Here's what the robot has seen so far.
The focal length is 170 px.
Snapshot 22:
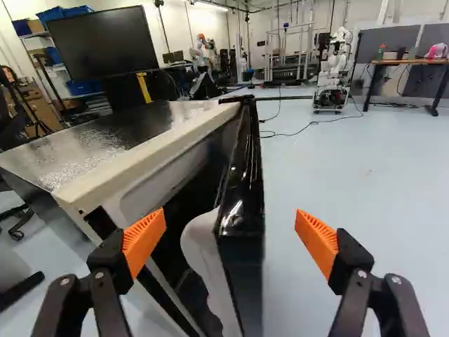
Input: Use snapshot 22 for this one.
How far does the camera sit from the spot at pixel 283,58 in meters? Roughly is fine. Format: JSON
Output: {"result_m": 6.1}
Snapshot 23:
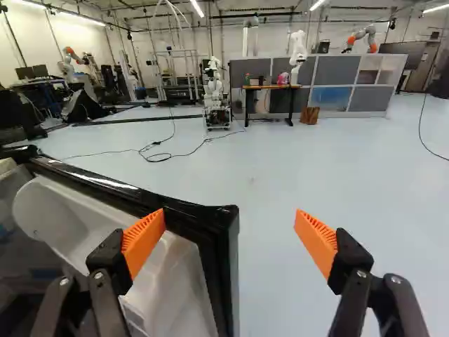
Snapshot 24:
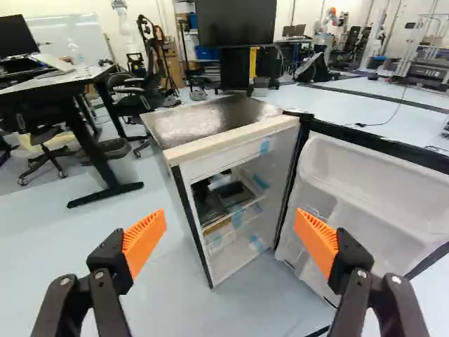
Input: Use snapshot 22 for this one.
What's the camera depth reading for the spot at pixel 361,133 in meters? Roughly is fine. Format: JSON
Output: {"result_m": 2.1}
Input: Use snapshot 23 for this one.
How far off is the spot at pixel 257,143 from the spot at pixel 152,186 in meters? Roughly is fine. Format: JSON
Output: {"result_m": 1.7}
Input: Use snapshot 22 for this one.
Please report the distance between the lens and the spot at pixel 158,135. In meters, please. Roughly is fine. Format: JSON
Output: {"result_m": 0.3}
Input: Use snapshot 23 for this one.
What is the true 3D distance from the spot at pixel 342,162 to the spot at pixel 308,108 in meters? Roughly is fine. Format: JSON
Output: {"result_m": 1.8}
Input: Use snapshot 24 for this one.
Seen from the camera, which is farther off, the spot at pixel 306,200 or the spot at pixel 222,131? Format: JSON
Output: {"result": "spot at pixel 306,200"}
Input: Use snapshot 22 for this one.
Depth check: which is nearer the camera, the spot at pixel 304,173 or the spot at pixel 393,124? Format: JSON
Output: {"result": "spot at pixel 304,173"}
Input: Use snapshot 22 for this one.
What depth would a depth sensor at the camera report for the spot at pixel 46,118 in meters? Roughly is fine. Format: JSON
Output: {"result_m": 3.2}
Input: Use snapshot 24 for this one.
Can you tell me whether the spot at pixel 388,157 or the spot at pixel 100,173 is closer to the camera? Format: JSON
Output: {"result": "spot at pixel 388,157"}
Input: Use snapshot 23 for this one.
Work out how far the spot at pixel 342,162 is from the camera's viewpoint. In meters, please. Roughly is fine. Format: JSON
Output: {"result_m": 2.0}
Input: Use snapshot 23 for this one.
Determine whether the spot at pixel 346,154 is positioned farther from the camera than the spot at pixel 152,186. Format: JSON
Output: {"result": true}
